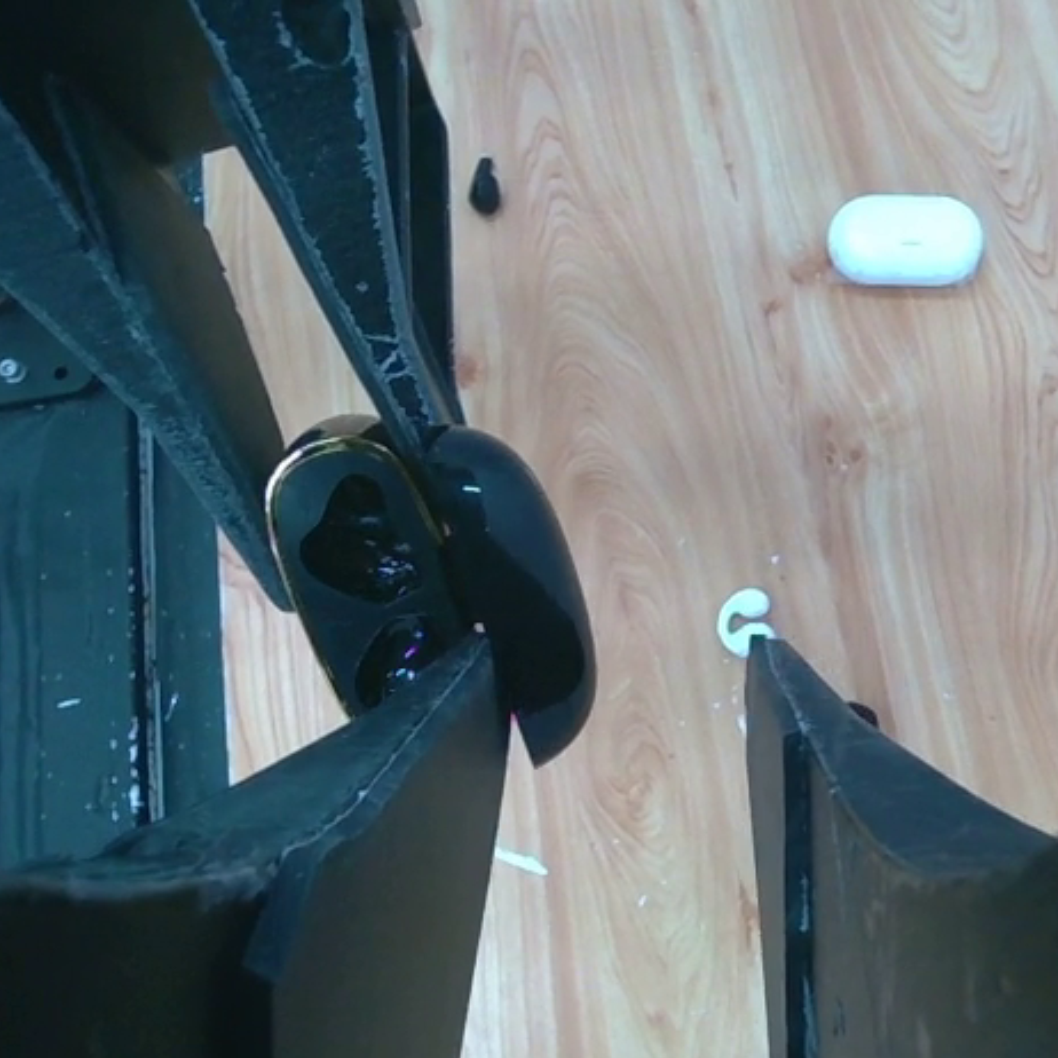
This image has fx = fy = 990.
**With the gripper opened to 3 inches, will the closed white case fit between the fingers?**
yep

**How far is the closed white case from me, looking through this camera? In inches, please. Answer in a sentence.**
Relative to the camera, the closed white case sits at a depth of 16.8 inches.

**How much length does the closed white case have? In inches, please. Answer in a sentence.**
The estimated length of the closed white case is 2.7 inches.

